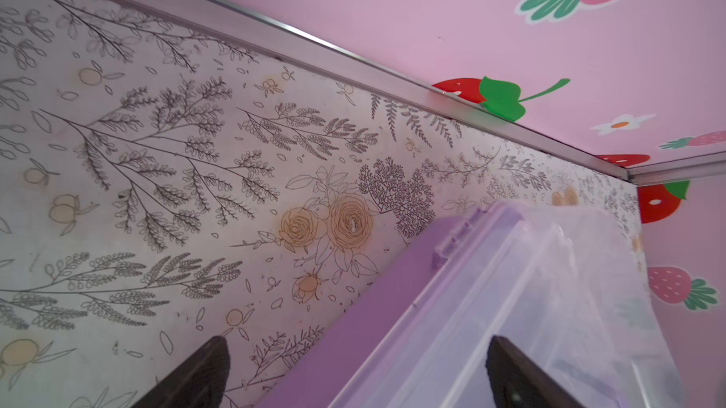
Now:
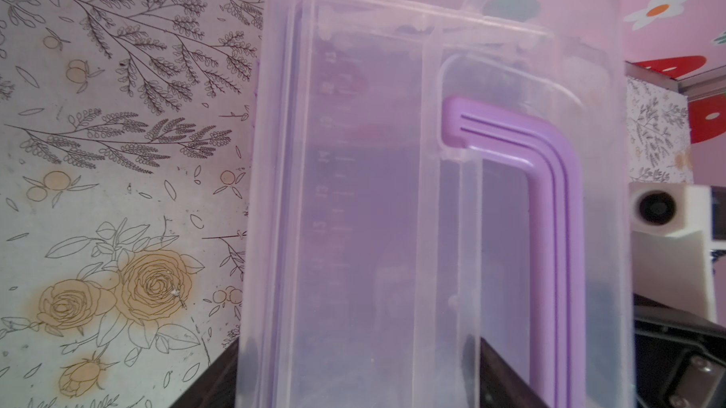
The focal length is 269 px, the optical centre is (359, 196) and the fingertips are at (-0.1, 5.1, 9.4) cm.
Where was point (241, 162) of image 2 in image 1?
[250, 297]
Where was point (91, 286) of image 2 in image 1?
out of view
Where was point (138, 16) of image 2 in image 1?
[146, 139]
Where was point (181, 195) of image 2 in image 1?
[179, 347]
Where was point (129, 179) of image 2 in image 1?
[116, 336]
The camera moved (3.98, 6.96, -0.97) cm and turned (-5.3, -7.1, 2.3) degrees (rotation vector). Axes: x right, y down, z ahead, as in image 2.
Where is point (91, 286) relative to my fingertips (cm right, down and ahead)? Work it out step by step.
Match in image 1: out of view, so can't triangulate
Estimated depth ≈ 16.0 cm
Right of the camera ≈ -16.0 cm
Down from the camera ≈ 4.9 cm
Offset = (right, down, depth) - fingertips = (-16.0, 4.9, 16.0) - (-0.1, 5.1, 9.4) = (-15.9, -0.2, 6.6) cm
Between the fingers? no
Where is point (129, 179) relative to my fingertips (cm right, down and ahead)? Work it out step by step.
Match in image 1: (116, 336)
Lens distortion: small
Without the rotation = (116, 336) rotated by (5.3, 7.1, -2.3) degrees = (183, 302)
Shift in y = 302 - 179 = 123 px
Pixels from centre = 302 - 196 = 106 px
Depth = (focal length * move down - pixels from centre * move ahead) / shift = (269 * 6.96 - 106 * (-0.97)) / 123 = (1872.24 - (-102.82)) / 123 = 1975.06 / 123 = 16.1 cm
Right of the camera = (x - centre x) * depth / focal length = (129 - 359) * 16.1 / 269 = -13.8 cm
Down from the camera = (y - centre y) * depth / focal length = (179 - 196) * 16.1 / 269 = -1.0 cm
Offset = (right, down, depth) - fingertips = (-13.8, -1.0, 16.1) - (-0.1, 5.1, 9.4) = (-13.7, -6.1, 6.7) cm
Between the fingers? no
